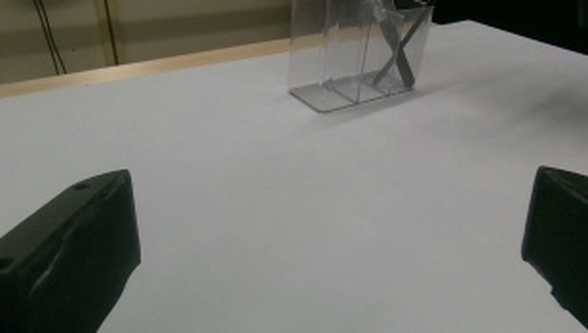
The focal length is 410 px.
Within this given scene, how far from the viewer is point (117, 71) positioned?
477 millimetres

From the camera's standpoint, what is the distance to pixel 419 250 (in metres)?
0.237

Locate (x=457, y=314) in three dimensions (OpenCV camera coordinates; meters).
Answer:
(0.080, 0.072, 0.202)

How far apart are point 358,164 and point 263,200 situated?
82 mm

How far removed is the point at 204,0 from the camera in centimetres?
150.2

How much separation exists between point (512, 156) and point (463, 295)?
0.533 ft

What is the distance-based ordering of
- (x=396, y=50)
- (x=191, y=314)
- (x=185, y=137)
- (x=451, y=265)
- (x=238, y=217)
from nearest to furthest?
(x=191, y=314), (x=451, y=265), (x=238, y=217), (x=185, y=137), (x=396, y=50)

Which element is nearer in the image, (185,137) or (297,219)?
(297,219)

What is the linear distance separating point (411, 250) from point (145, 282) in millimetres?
145

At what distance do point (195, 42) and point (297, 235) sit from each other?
4.813 ft

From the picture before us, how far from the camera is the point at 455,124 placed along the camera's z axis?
1.212 ft

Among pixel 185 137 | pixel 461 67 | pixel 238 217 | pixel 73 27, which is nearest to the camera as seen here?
pixel 238 217

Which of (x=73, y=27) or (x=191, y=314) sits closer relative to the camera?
(x=191, y=314)

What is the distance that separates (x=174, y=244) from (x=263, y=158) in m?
0.100

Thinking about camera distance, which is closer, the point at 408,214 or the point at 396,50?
the point at 408,214

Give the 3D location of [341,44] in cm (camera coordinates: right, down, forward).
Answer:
(3.9, -10.1, 34.2)

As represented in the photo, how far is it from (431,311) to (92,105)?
313 mm

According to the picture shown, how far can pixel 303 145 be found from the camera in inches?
12.74

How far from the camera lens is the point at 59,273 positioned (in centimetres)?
6.3

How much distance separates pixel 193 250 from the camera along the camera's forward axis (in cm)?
22.6

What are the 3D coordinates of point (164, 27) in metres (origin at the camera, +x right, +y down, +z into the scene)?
(-0.467, -0.501, 1.472)

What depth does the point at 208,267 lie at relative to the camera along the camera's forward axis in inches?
8.54

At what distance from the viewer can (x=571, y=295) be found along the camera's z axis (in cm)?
8.0
